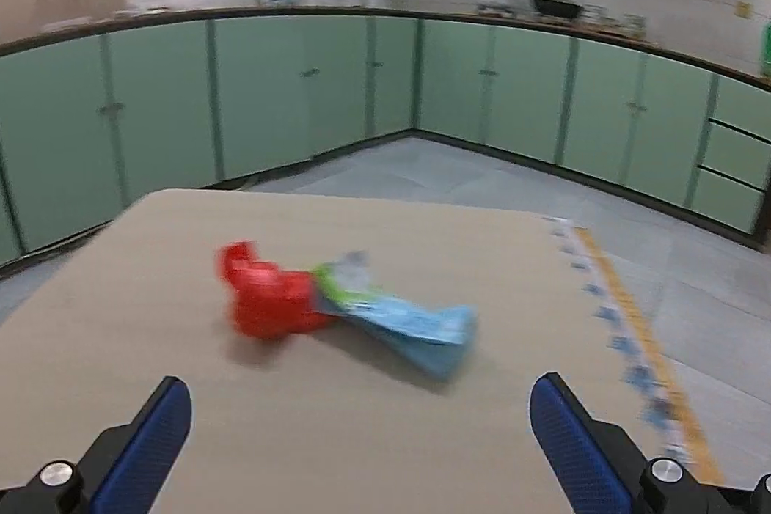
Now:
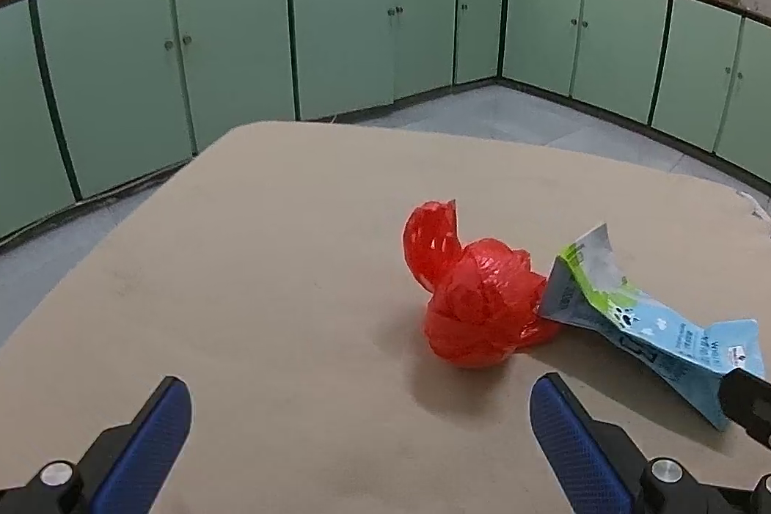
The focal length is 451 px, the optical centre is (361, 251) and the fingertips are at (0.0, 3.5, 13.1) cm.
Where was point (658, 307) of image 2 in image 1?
[396, 301]
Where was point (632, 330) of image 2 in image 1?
[368, 315]
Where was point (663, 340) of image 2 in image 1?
[392, 321]
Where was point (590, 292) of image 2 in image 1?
[336, 292]
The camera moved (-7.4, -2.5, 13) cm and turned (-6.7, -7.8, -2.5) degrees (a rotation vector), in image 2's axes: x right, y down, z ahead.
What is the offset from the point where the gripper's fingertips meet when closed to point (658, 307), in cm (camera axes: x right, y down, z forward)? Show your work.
Same point in image 1: (396, 301)
Lens distortion: too large to triangulate
Depth by eye ≈ 18.3 cm
Right of the camera ≈ 14.4 cm
Down from the camera ≈ 2.7 cm
From the fingertips = (right, down, depth) − fingertips = (14.4, 2.7, 18.3) − (0.0, 3.5, 13.1) = (14.4, -0.8, 5.2) cm
Between the fingers? no
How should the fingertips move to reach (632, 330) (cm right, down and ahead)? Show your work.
Same point in image 1: (368, 315)
Lens distortion: too large to triangulate
Depth by eye ≈ 16.4 cm
Right of the camera ≈ 11.5 cm
Down from the camera ≈ 3.3 cm
From the fingertips = (right, down, depth) − fingertips = (11.5, 3.3, 16.4) − (0.0, 3.5, 13.1) = (11.5, -0.2, 3.3) cm
Between the fingers? no
